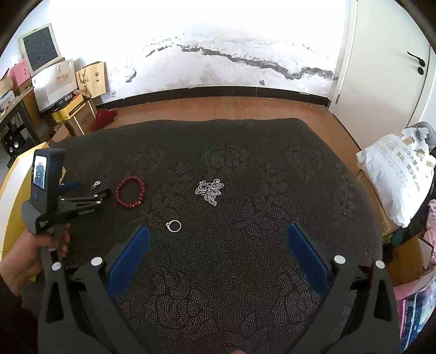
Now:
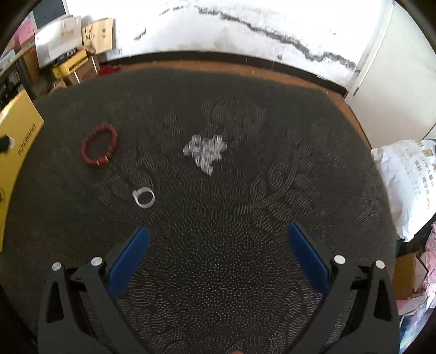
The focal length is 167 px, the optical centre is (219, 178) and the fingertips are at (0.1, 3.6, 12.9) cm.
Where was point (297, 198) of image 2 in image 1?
[277, 212]
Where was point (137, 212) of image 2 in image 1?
[171, 236]
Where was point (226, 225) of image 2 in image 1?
[230, 236]
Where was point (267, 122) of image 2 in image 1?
[251, 160]
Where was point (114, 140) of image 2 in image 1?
[142, 188]
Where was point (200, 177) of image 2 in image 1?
[209, 208]
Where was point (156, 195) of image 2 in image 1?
[182, 223]
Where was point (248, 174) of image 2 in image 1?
[240, 201]
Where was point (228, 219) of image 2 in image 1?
[231, 232]
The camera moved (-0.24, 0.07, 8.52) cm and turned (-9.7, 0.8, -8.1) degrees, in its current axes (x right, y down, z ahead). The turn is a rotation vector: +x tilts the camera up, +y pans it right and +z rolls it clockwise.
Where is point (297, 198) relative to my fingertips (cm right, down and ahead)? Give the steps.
Same point in image 1: (277, 212)
Lens distortion: too large to triangulate
Depth ~ 16.0 cm
Right of the camera ~ 8.2 cm
Down from the camera ~ 2.1 cm
Offset = (right, down, depth) - fingertips = (8.2, 2.1, 16.0) - (0.1, 3.6, 12.9) = (8.1, -1.5, 3.1) cm
Would the fingertips close on that exact spot? no
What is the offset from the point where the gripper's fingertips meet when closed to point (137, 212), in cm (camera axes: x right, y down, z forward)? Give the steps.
Same point in image 1: (171, 236)
Lens distortion: too large to triangulate
Depth ~ 14.1 cm
Right of the camera ~ -7.6 cm
Down from the camera ~ 3.2 cm
Offset = (right, down, depth) - fingertips = (-7.6, 3.2, 14.1) - (0.1, 3.6, 12.9) = (-7.7, -0.4, 1.2) cm
Would the fingertips close on that exact spot? no
